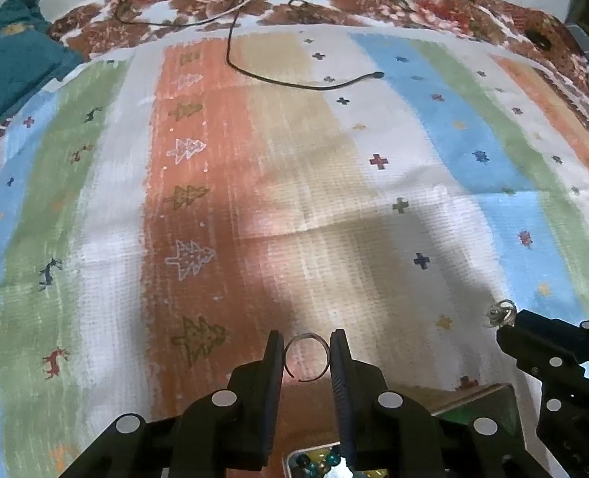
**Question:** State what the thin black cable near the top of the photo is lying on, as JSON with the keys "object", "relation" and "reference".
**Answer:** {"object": "thin black cable", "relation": "on", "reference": "striped cloth"}

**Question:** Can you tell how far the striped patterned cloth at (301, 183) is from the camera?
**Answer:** The striped patterned cloth at (301, 183) sits about 28.6 cm away.

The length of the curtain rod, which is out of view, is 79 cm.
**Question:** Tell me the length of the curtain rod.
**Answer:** 79 cm

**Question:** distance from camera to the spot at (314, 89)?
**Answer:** Estimated at 36.7 cm.

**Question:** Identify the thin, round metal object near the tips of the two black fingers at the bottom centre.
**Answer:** It is a thin metal ring or hoop.

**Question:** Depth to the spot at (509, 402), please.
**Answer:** It's about 13.5 cm away.

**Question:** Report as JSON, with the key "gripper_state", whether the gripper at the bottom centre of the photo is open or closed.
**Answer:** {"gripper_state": "open"}

